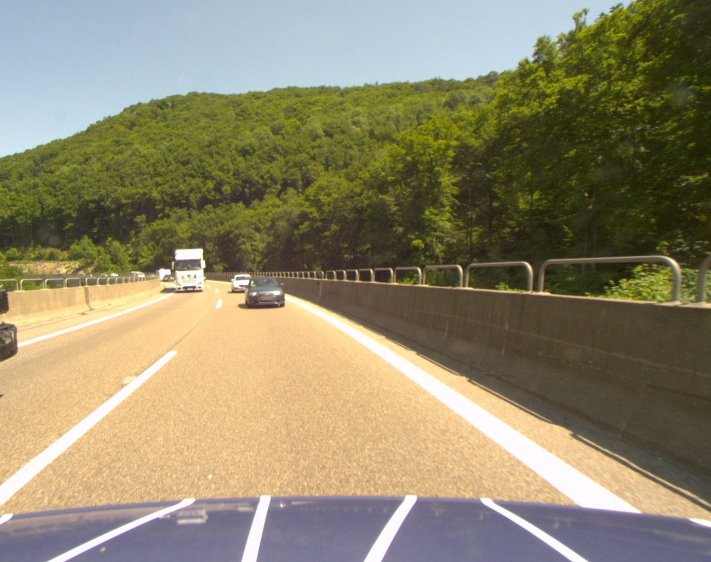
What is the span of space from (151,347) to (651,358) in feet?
29.2

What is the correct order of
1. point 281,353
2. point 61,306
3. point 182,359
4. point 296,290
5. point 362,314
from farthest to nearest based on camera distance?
point 296,290 → point 61,306 → point 362,314 → point 281,353 → point 182,359

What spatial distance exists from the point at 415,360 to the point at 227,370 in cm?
333

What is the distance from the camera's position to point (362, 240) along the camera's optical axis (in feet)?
268

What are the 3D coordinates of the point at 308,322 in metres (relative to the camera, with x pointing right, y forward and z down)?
(-1.61, 13.72, 1.34)

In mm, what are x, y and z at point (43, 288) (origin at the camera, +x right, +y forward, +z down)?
(-11723, 14127, 290)

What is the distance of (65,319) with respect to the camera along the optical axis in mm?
15224

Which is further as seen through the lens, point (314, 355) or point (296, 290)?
point (296, 290)

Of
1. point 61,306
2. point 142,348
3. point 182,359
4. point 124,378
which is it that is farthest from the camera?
point 61,306

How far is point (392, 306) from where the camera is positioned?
10.9 meters

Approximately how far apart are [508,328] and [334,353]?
3.57 metres

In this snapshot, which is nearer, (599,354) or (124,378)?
(599,354)

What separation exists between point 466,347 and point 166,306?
62.4ft

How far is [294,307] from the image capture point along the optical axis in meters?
19.0

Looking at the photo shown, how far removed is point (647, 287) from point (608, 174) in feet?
73.6

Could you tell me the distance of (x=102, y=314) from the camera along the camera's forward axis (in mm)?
17599

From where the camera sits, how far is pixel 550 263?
6184 cm

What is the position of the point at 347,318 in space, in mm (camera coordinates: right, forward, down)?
(-430, 14880, 1268)

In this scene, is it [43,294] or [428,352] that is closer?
[428,352]

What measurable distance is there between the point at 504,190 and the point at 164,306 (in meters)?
68.9

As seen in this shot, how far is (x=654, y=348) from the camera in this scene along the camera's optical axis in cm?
414

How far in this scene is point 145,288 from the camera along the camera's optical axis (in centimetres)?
3252

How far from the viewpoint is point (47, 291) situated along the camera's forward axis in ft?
47.2
